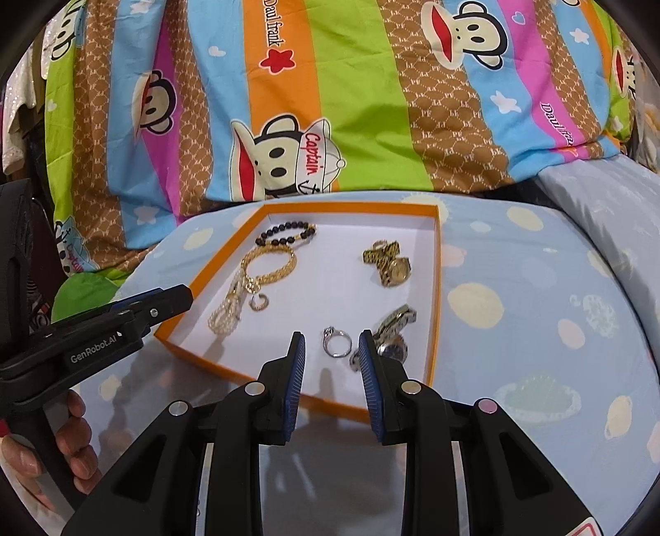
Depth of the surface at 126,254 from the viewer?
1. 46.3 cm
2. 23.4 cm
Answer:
1. 46.3 cm
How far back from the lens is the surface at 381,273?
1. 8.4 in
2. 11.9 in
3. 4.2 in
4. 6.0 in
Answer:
1. 8.4 in
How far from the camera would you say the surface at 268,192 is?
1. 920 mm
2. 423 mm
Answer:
2. 423 mm
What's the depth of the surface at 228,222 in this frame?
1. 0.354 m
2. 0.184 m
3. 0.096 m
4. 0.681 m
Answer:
1. 0.354 m
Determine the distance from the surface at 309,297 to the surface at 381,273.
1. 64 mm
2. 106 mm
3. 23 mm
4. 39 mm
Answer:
1. 64 mm
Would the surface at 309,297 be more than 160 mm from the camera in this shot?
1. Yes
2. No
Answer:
1. Yes
